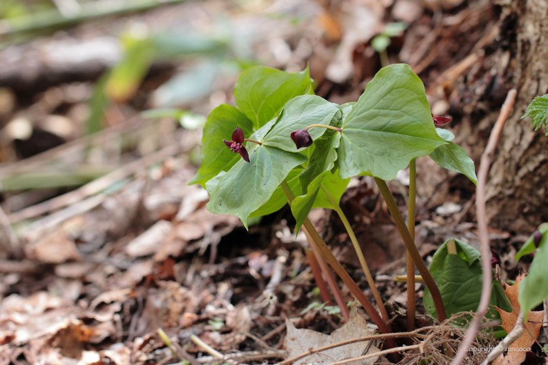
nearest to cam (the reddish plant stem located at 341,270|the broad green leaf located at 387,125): The broad green leaf
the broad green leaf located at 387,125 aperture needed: 8.3 cm
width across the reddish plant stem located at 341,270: 0.7 cm
